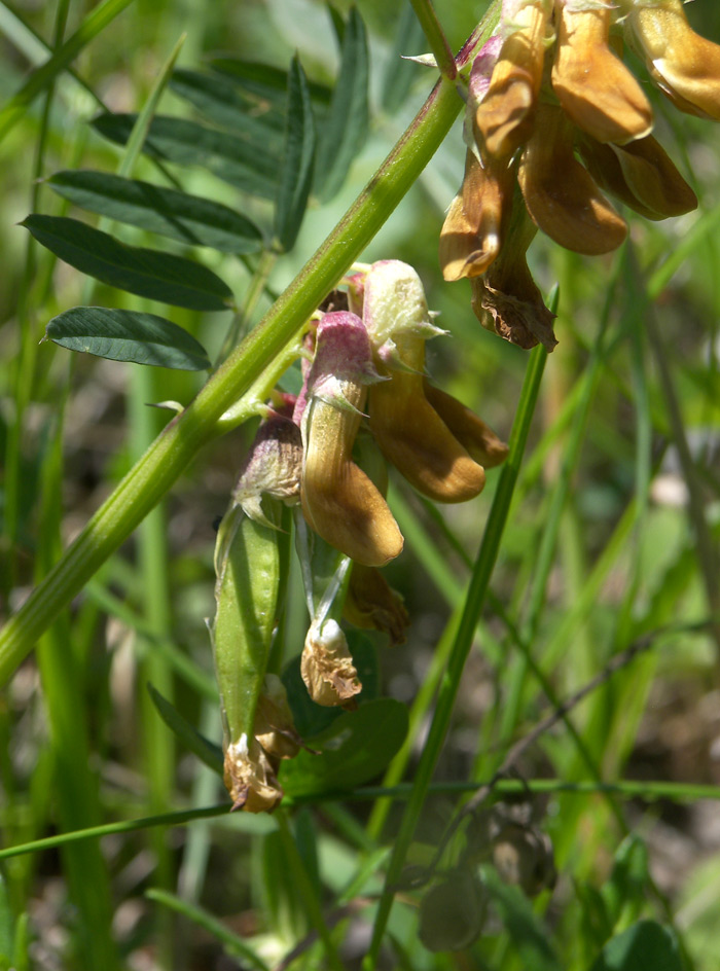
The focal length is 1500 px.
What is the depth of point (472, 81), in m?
0.113
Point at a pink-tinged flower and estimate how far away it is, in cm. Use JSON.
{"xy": [333, 446], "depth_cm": 12.0}
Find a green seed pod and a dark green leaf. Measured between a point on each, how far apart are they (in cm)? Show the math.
Green seed pod: pixel (246, 643), depth ≈ 12.5 cm
Dark green leaf: pixel (158, 211), depth ≈ 14.8 cm
Offset in the image plane ≈ 4.2 cm
Depth offset = 14.8 - 12.5 = 2.3 cm
Distance = √(offset in the image plane² + depth offset²) = √(4.2² + 2.3²) = 4.8 cm
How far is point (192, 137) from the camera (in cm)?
16.4
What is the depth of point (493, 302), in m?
0.118
